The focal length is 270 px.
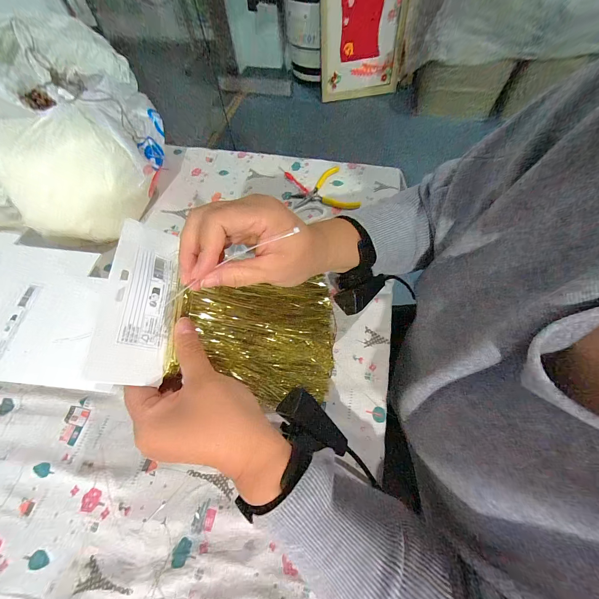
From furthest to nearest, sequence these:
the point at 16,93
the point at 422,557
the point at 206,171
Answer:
the point at 206,171, the point at 16,93, the point at 422,557

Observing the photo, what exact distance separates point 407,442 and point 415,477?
3.3cm

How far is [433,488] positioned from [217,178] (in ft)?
1.795

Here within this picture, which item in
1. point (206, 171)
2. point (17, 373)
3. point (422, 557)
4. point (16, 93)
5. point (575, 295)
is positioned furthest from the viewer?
point (206, 171)

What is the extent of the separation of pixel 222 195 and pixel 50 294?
289mm

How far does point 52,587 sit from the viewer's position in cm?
24.4

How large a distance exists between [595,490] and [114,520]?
1.253ft

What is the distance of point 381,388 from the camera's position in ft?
1.017

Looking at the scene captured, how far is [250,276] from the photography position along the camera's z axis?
209mm

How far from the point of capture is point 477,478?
0.646ft

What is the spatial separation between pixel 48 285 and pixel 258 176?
0.353m

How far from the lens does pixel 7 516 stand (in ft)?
0.889

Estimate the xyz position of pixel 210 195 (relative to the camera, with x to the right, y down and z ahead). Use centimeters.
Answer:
(-15.8, -18.5, 47.7)

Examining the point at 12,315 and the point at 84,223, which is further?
the point at 84,223

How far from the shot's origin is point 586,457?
0.161 m

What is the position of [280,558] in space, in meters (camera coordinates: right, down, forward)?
(-0.017, 0.237, 0.246)

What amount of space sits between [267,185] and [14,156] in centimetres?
33.1

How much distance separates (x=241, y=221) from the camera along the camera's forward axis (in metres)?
0.193

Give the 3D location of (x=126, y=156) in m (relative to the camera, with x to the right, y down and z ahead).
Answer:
(-0.244, -0.202, 0.377)

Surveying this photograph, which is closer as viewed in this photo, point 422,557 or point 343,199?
point 422,557

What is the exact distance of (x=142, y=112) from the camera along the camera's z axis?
41.3 cm

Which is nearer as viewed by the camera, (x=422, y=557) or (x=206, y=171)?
(x=422, y=557)

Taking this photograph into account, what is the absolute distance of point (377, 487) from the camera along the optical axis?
25.8cm
